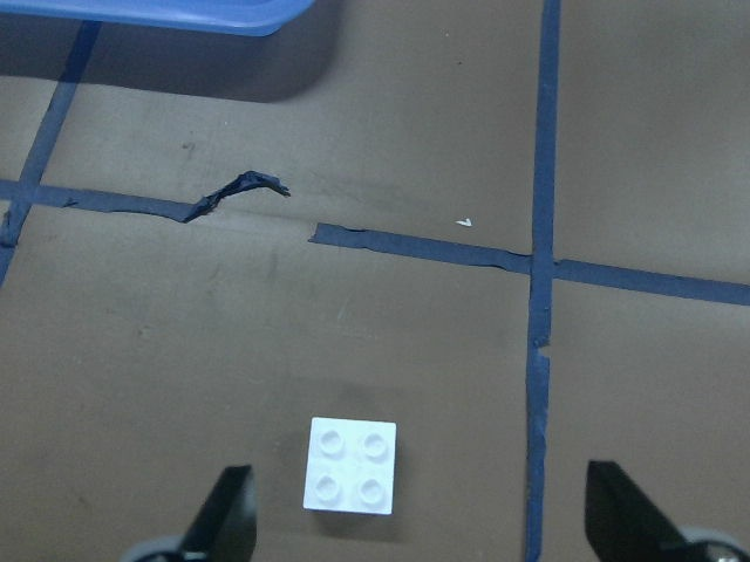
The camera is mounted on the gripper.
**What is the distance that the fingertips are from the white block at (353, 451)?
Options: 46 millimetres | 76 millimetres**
46 millimetres

